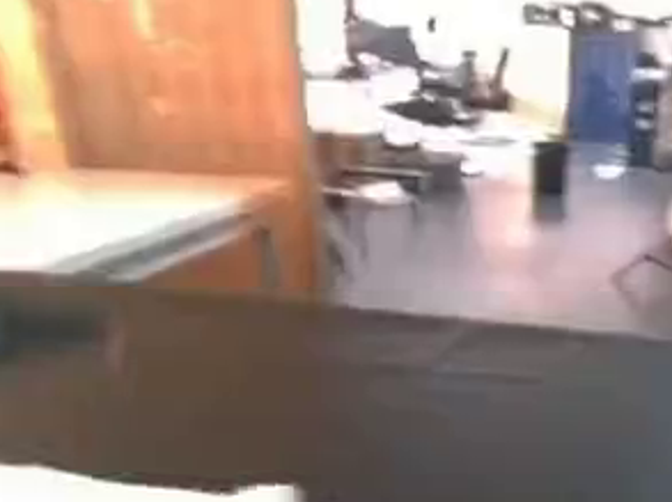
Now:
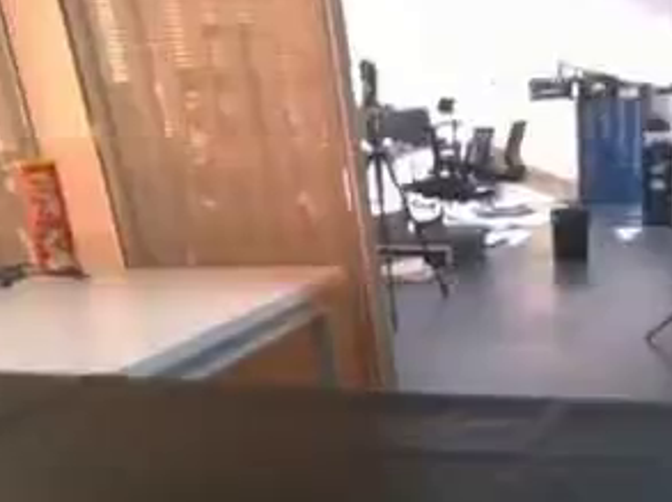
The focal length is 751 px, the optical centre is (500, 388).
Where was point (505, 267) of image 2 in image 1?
[481, 197]
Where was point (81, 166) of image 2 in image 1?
[16, 55]
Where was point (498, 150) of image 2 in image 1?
[485, 75]
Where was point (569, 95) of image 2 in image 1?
[562, 23]
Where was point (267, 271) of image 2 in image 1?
[212, 179]
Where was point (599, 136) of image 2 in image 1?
[589, 69]
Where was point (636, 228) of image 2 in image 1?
[618, 167]
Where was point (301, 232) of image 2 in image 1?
[250, 142]
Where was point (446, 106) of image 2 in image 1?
[432, 25]
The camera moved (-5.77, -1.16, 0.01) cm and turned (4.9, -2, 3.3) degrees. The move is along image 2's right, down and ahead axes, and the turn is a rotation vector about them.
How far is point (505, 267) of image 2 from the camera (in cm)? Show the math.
Match in image 1: (481, 197)
Lens distortion: small
With the camera's turn undone = (481, 197) rotated by (-4.9, 2, -3.3) degrees = (498, 265)
Disparity in x = 498 - 505 = -7 px, too small to triangulate
Estimated depth ~ 523.8 cm
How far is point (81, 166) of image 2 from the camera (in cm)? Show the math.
Match in image 1: (16, 55)
Lens distortion: too large to triangulate
Estimated depth ~ 150.2 cm
